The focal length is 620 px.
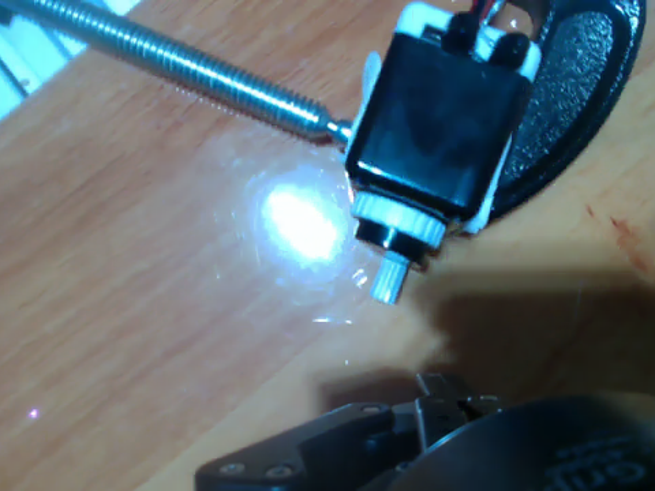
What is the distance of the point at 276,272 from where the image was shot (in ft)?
0.880

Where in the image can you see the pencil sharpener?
(437, 130)

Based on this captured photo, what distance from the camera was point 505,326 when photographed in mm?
262

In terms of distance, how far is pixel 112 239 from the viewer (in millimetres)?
272

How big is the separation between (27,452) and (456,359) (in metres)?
0.190

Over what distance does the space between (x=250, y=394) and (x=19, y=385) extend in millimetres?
101

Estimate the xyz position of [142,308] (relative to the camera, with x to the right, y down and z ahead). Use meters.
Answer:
(-0.081, 0.028, 0.271)

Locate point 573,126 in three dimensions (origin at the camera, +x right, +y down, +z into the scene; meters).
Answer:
(0.097, -0.047, 0.244)

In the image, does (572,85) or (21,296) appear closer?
(572,85)

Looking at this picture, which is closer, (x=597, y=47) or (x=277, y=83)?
(x=597, y=47)

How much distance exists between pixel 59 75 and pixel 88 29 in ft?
0.109

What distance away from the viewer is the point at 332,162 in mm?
268

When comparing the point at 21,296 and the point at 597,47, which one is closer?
the point at 597,47

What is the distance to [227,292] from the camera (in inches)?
10.59

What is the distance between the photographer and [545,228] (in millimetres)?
263

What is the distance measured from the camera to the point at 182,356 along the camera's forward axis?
0.883ft

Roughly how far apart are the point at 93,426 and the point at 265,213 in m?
0.119

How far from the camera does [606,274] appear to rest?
0.855 feet
